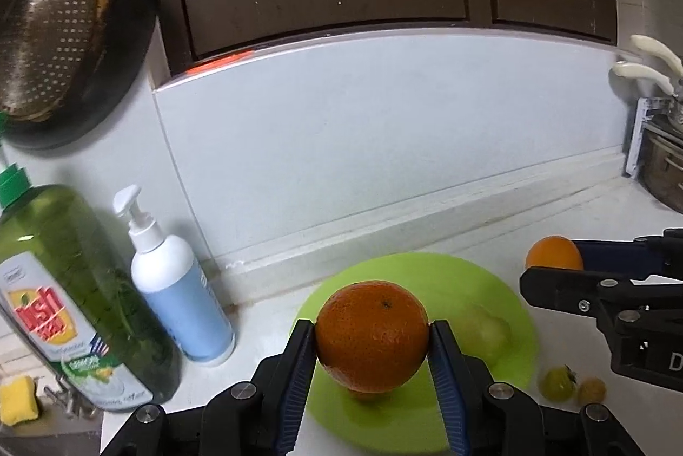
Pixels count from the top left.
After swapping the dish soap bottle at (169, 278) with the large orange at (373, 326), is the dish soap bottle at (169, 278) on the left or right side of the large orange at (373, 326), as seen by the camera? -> right
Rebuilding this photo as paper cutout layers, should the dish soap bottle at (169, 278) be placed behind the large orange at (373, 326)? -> yes
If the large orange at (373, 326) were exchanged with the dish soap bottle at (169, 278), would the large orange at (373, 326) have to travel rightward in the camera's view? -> no
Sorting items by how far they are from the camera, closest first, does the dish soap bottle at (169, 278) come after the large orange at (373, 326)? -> yes
